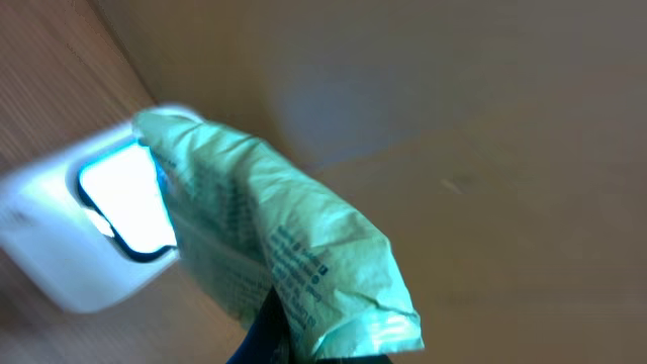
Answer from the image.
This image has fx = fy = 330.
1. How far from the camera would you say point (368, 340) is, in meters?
0.066 meters
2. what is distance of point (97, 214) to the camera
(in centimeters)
18.7 centimeters
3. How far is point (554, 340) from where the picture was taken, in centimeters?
23.1 centimeters
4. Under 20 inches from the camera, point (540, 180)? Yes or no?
Yes
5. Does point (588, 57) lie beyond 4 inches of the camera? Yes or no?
Yes
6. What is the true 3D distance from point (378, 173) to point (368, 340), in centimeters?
18.1 centimeters
